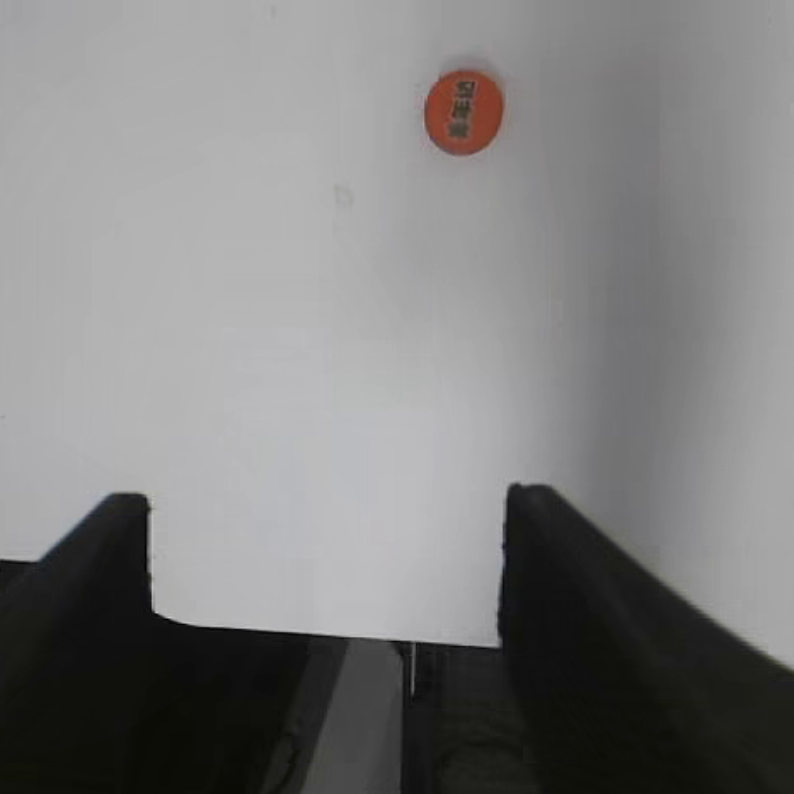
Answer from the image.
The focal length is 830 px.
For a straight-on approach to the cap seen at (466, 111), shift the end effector 2.2 inches to the right and 1.3 inches up.
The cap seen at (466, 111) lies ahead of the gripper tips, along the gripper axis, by 8.9 inches.
